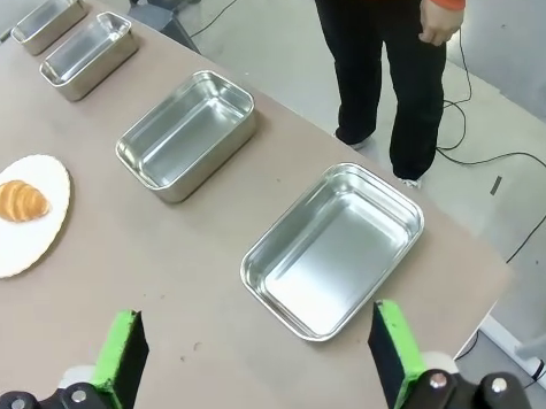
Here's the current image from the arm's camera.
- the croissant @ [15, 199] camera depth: 560 millimetres
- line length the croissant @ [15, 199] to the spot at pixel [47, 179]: 66 millimetres
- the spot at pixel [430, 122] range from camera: 1152 millimetres
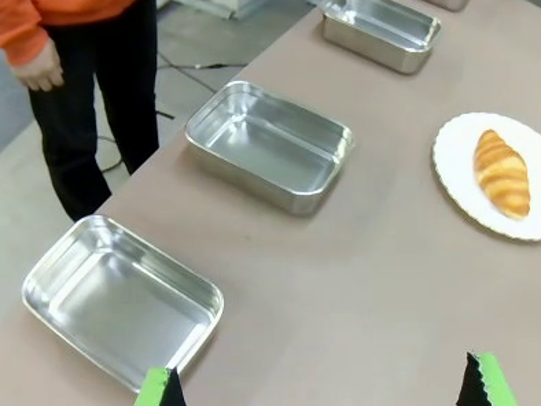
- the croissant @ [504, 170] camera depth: 593 millimetres
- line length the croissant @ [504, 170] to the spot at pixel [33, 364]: 600 millimetres
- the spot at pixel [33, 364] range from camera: 455 millimetres
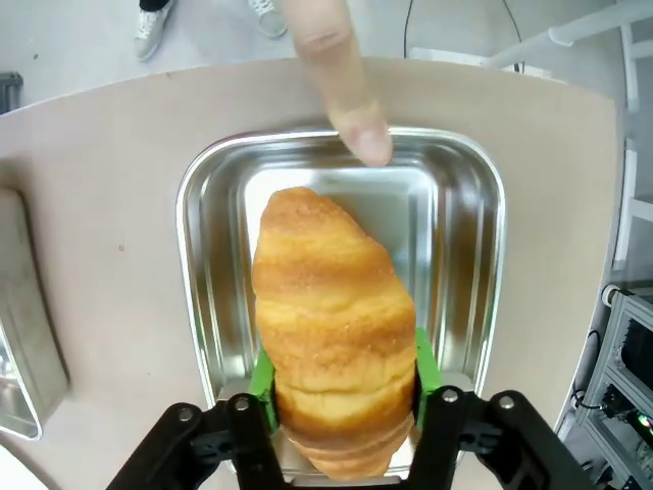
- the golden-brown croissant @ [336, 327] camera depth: 109 millimetres
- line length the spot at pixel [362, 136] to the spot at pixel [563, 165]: 139 millimetres
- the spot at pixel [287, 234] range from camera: 116 millimetres
